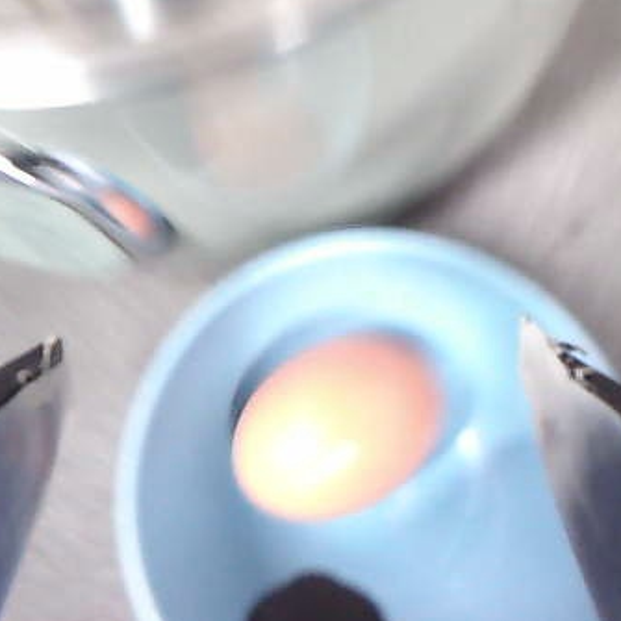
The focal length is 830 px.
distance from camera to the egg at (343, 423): 22.0 centimetres
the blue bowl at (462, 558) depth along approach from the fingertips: 6.2 centimetres
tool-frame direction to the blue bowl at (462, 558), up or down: down
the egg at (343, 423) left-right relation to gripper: right
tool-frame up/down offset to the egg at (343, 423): down: 6.2 centimetres
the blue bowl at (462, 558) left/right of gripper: right
